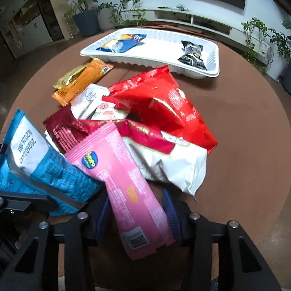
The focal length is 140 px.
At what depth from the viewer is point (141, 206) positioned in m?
0.09

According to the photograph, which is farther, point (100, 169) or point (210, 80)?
point (210, 80)

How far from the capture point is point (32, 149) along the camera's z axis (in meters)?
0.06

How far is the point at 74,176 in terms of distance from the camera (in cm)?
9.0

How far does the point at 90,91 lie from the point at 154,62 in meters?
0.11

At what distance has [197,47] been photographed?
210mm

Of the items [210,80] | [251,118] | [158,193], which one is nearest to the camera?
[158,193]

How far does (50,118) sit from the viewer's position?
3.91 inches

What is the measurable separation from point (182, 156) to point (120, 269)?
0.12 meters

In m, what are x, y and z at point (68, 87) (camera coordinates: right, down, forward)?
(-0.119, -0.094, 0.177)

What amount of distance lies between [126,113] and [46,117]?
5.49 inches

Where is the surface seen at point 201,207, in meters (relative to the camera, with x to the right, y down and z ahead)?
(0.054, 0.058, 0.114)

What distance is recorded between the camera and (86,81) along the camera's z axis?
18.9 centimetres

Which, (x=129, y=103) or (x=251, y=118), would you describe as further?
(x=251, y=118)

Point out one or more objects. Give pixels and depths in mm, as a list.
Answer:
- pink packet (127, 179): 95 mm
- gold packet (69, 77): 189 mm
- blue-and-yellow packet (118, 44): 222 mm
- black packet (193, 53): 186 mm
- white bag (172, 165): 92 mm
- large red bag (165, 104): 114 mm

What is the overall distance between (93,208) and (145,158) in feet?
0.17

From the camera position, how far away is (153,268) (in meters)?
0.09

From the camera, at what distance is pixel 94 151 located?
0.10 m
